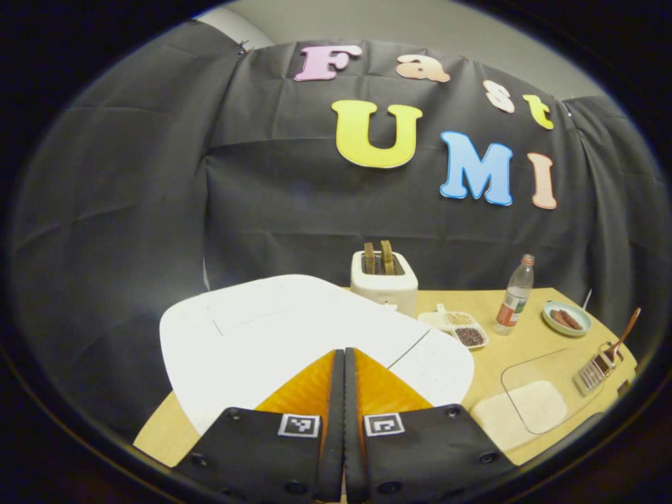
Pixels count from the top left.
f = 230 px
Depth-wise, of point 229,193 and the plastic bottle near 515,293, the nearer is the plastic bottle near 515,293.
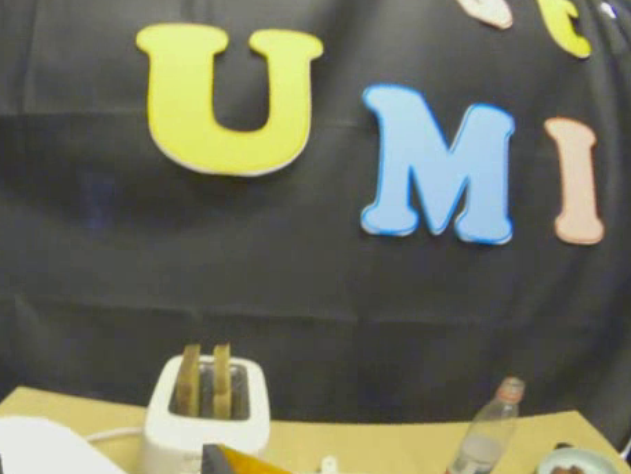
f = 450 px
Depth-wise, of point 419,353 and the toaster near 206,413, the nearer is the toaster near 206,413.
